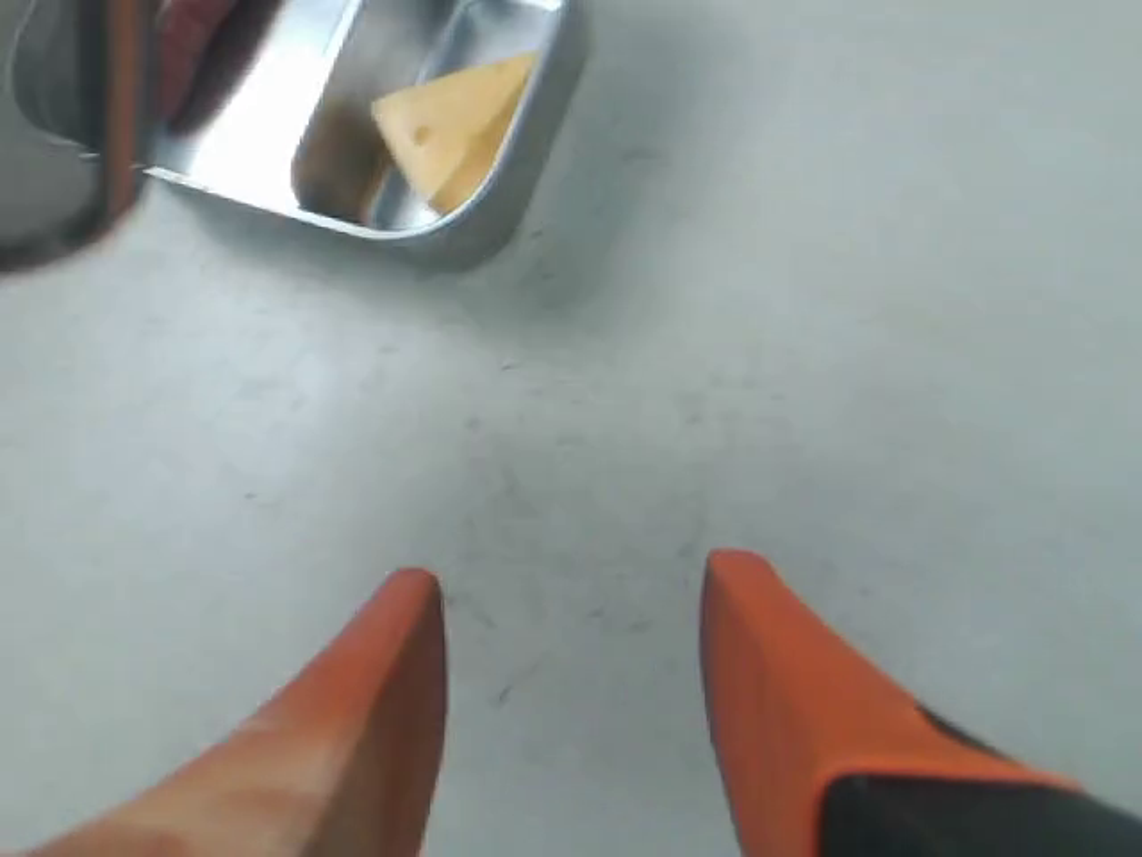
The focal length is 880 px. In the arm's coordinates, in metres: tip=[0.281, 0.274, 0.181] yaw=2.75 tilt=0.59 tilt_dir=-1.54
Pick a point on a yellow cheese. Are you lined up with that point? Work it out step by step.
Yellow cheese: pixel (441, 125)
Going straight down, the gripper lands at: (711, 588)
Offset right in the image ≈ -0.095 m
Offset up in the image ≈ 0.169 m
Image right, in the arm's axes = (cos(yaw), sin(yaw)) = (cos(2.75), sin(2.75)) = (-0.924, 0.382)
Image up, in the arm's axes = (-sin(yaw), cos(yaw)) = (-0.382, -0.924)
Move = offset right × image right + offset up × image up = -0.095 × (-0.924, 0.382) + 0.169 × (-0.382, -0.924) = (0.023, -0.192) m
Goal = tip + move = (0.281, 0.274) + (0.023, -0.192) = (0.304, 0.082) m
Distance to move = √(0.023² + (-0.192)²) = 0.193 m
Lined up (within 0.02 m)? 0.193 ≥ 0.02, so no
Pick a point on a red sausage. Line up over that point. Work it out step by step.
Red sausage: pixel (184, 45)
Going straight down, the gripper lands at: (711, 588)
Offset right in the image ≈ -0.219 m
Offset up in the image ≈ 0.224 m
Image right, in the arm's axes = (cos(yaw), sin(yaw)) = (cos(2.75), sin(2.75)) = (-0.924, 0.382)
Image up, in the arm's axes = (-sin(yaw), cos(yaw)) = (-0.382, -0.924)
Move = offset right × image right + offset up × image up = -0.219 × (-0.924, 0.382) + 0.224 × (-0.382, -0.924) = (0.117, -0.291) m
Goal = tip + move = (0.281, 0.274) + (0.117, -0.291) = (0.398, -0.017) m
Distance to move = √(0.117² + (-0.291)²) = 0.314 m
Lined up before moving (within 0.02 m)? 0.314 ≥ 0.02, so no
